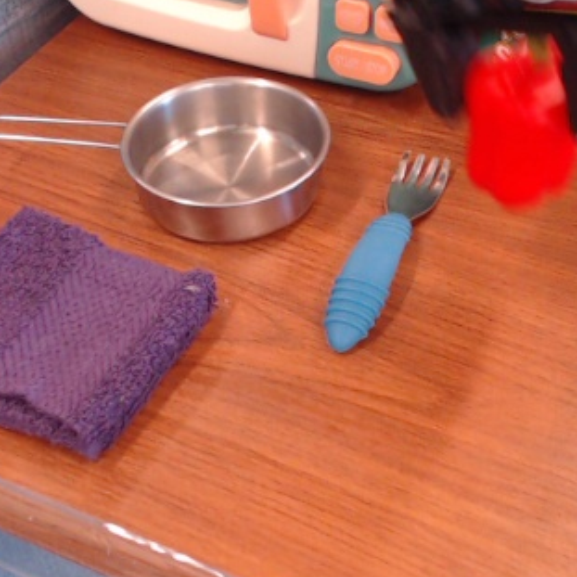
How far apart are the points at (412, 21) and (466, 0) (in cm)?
2.1
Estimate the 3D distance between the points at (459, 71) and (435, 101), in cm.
1.5
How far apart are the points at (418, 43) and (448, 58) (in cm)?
1.6
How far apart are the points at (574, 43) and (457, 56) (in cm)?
6.4
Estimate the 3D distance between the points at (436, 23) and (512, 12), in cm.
3.0
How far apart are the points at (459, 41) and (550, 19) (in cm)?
4.9
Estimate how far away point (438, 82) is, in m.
0.432
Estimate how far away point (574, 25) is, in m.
0.388
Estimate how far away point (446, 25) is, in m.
0.421
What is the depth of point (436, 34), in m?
0.420
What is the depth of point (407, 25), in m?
0.418
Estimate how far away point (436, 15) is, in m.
0.416
